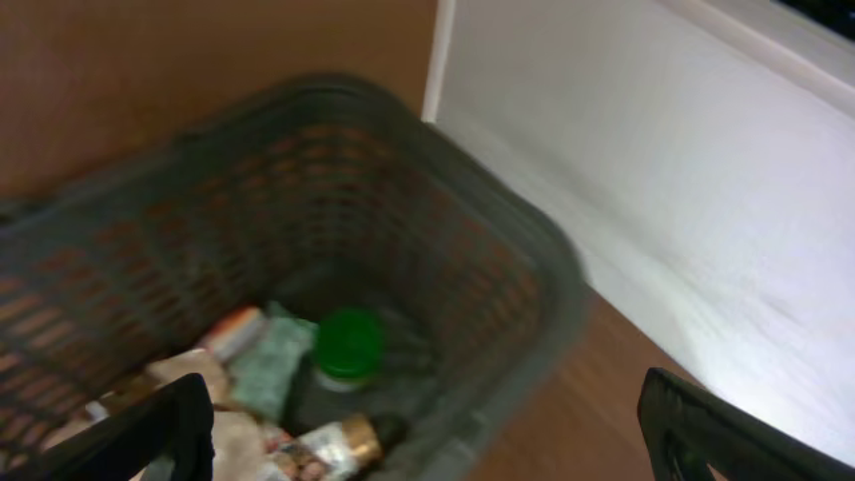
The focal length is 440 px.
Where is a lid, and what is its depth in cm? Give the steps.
Pixel: (349, 341)
Edge pixels: (348, 309), (348, 380)
Span in pixels = 380 − 309 = 71 px
True span ≈ 7.3 cm
Distance = focal length × true span ÷ span in pixels = 440 × 7.3 ÷ 71 = 45.2 cm
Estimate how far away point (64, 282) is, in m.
0.314
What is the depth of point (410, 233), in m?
0.446
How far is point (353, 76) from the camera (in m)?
0.400
